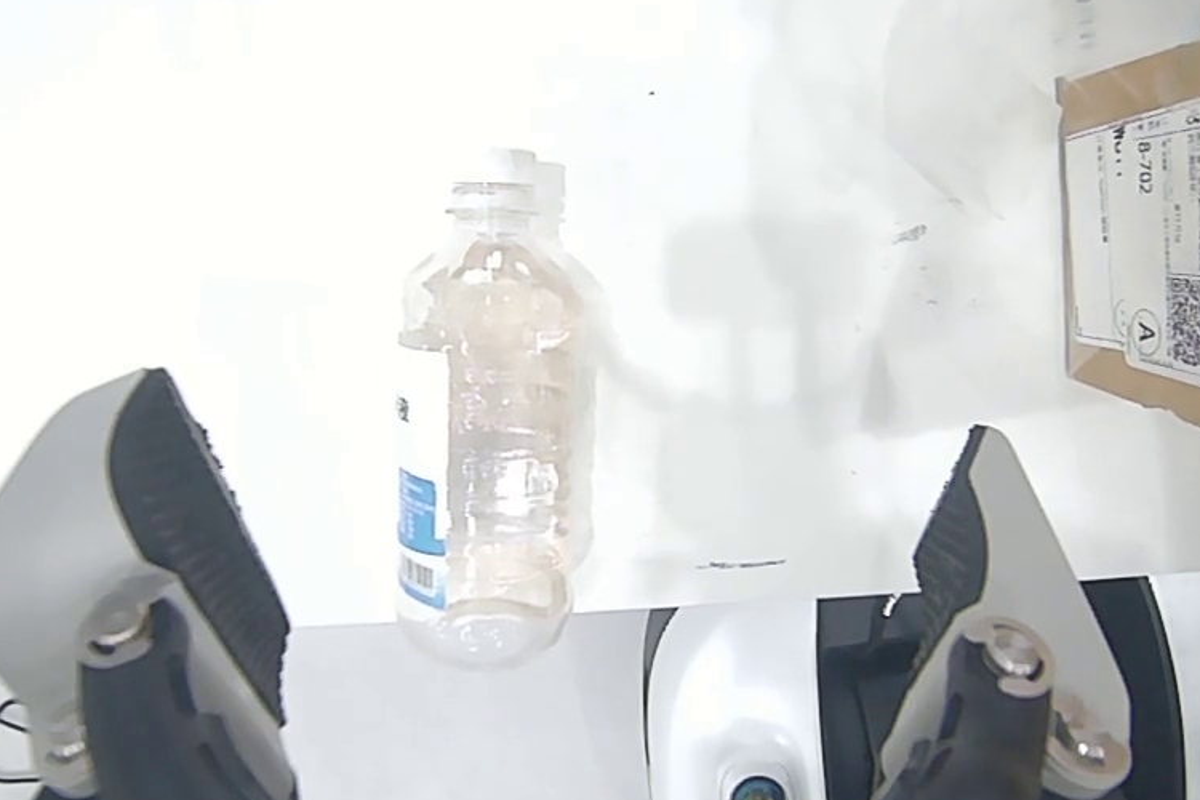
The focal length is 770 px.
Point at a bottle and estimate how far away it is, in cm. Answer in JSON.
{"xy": [492, 391], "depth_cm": 26.8}
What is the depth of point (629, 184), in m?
0.290
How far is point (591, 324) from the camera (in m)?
0.302
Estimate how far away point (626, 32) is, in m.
0.280
